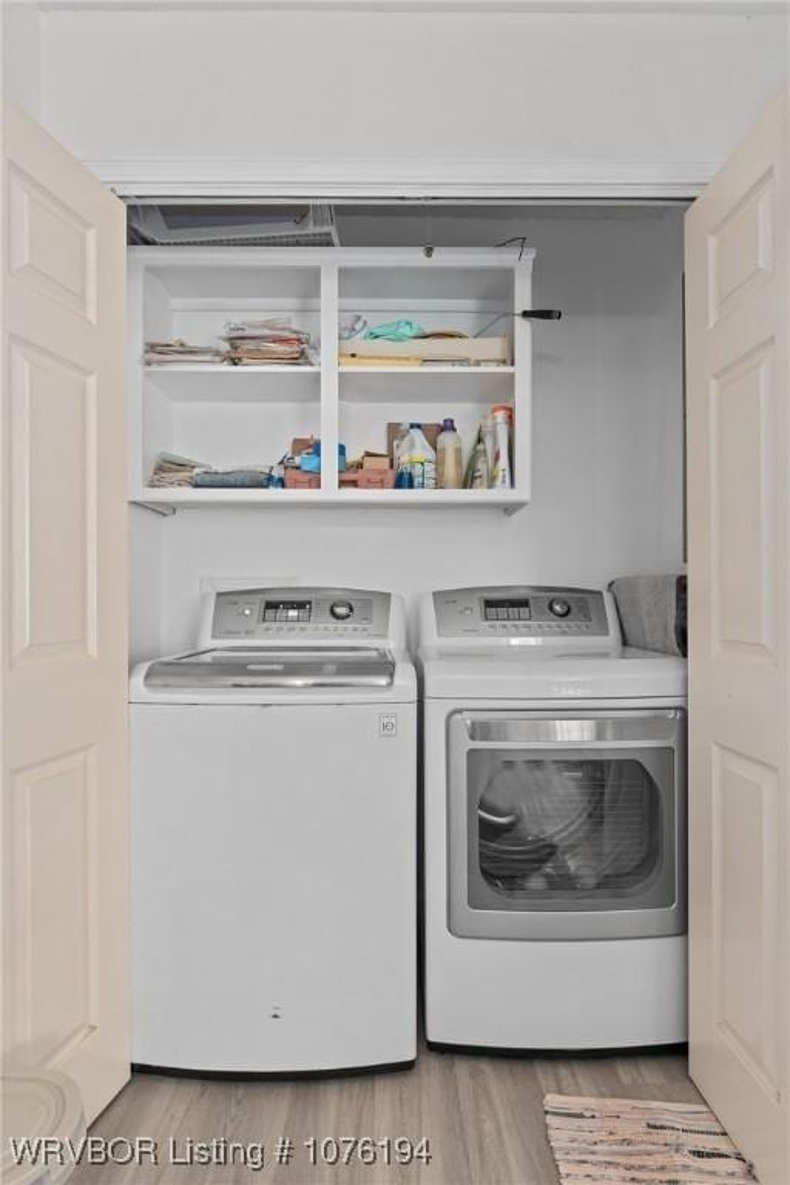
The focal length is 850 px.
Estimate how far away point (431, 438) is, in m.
2.727
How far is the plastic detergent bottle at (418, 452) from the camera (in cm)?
252.1
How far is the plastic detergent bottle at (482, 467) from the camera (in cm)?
253.1
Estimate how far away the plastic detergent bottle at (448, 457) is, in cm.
258.0
